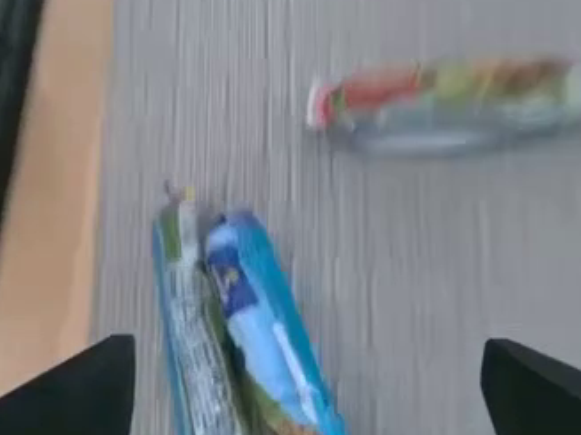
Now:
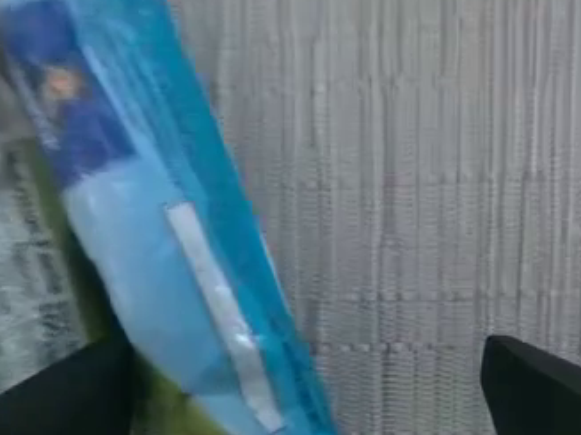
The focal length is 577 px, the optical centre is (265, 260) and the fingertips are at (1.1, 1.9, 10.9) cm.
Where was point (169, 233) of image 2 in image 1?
[272, 336]
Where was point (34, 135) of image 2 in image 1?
[216, 295]
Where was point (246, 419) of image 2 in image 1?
[302, 416]
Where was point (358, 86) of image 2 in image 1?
[354, 275]
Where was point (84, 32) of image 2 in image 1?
[240, 256]
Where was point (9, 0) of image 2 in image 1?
[212, 244]
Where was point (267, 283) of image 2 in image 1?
[312, 359]
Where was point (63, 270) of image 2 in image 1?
[220, 353]
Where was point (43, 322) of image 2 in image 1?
[212, 376]
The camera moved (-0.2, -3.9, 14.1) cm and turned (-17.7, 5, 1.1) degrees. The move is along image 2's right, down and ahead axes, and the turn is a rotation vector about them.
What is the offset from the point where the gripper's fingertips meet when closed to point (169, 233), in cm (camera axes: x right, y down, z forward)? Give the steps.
Same point in image 1: (272, 336)
Lens distortion: small
With the camera's turn undone = (272, 336) rotated by (17.7, -5, -1.1) degrees = (221, 156)
Disparity in y = 156 - 233 = -77 px
Pixels from centre = 156 - 260 = -104 px
Depth = (focal length · move down - pixels from centre · move ahead) / disparity = (577 · (-3.9) - (-104) · 14.1) / (-77) = (-2250.3 - (-1466.4)) / (-77) = -783.9 / (-77) = 10.2 cm
Right of the camera = (x - centre x) · depth / focal length = (169 - 265) · 10.2 / 577 = -1.7 cm
Down from the camera = (y - centre y) · depth / focal length = (233 - 260) · 10.2 / 577 = -0.5 cm
From the fingertips = (right, down, depth) - fingertips = (-1.7, -0.5, 10.2) - (1.1, 1.9, 10.9) = (-2.8, -2.4, -0.7) cm
Between the fingers? no
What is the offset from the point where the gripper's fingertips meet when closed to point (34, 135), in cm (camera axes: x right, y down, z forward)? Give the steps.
Same point in image 1: (216, 295)
Lens distortion: small
With the camera's turn undone = (216, 295) rotated by (17.7, -5, -1.1) degrees = (161, 114)
Disparity in x = 161 - 34 = 127 px
Pixels from centre = 161 - 265 = -104 px
Depth = (focal length · move right - pixels from centre · move ahead) / disparity = (577 · (-0.2) - (-104) · 14.1) / 127 = (-115.4 - (-1466.4)) / 127 = 1351 / 127 = 10.6 cm
Right of the camera = (x - centre x) · depth / focal length = (34 - 265) · 10.6 / 577 = -4.2 cm
Down from the camera = (y - centre y) · depth / focal length = (135 - 260) · 10.6 / 577 = -2.3 cm
From the fingertips = (right, down, depth) - fingertips = (-4.2, -2.3, 10.6) - (1.1, 1.9, 10.9) = (-5.3, -4.2, -0.3) cm
Between the fingers? no
